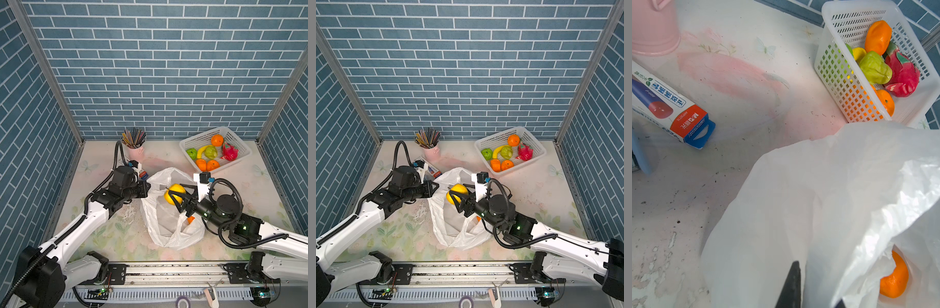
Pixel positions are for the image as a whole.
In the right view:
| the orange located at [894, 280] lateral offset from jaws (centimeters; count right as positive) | 13 |
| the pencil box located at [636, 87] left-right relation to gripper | left |
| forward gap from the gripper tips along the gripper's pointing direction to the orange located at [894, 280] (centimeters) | 10 |
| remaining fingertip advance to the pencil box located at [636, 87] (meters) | 0.17 |
